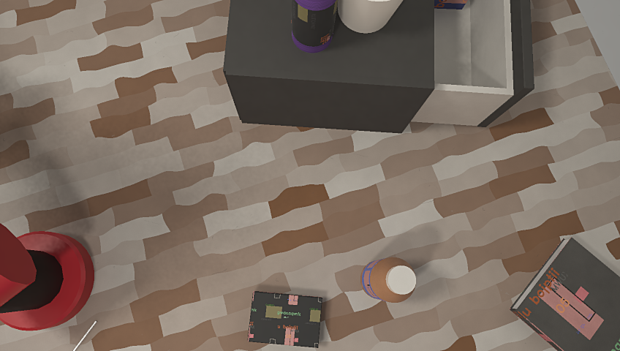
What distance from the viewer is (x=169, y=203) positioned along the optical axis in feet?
2.117

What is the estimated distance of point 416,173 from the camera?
26.20 inches

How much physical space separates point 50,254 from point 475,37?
650 millimetres

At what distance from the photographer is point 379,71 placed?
0.520 metres

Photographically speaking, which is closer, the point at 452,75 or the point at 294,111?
the point at 294,111

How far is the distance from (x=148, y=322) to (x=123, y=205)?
161mm

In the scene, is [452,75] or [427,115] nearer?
[427,115]

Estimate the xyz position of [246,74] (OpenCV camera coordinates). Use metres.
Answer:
(-0.070, -0.110, 0.514)

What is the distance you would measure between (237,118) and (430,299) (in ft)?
1.208

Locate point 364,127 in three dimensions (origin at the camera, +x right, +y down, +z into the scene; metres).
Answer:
(0.077, -0.068, 0.661)

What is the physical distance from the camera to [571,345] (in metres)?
0.602

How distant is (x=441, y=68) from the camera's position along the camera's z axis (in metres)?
0.688

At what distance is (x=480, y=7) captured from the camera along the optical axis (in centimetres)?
66.6

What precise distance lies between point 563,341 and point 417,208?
0.250m

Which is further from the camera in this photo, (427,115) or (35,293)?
(427,115)

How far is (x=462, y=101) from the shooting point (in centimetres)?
58.8

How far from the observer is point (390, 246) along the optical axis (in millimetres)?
642

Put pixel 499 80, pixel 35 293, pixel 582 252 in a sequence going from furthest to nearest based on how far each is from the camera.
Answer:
pixel 582 252 > pixel 499 80 > pixel 35 293

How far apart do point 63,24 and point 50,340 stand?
449 mm

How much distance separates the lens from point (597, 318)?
0.610 metres

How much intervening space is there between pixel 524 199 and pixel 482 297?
5.95 inches

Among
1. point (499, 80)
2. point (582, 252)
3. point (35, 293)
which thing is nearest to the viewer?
point (35, 293)

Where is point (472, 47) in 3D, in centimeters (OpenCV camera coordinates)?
(24.0, -18.8, 68.9)
